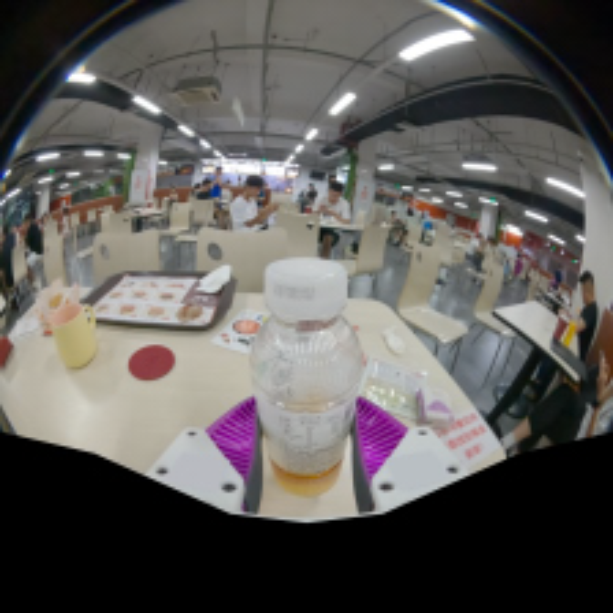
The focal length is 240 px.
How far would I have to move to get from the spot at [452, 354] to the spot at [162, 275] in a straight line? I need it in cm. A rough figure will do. 222 cm
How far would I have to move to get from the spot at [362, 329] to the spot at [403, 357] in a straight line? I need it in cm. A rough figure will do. 12 cm
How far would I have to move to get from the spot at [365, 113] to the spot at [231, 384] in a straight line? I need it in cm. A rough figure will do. 666 cm
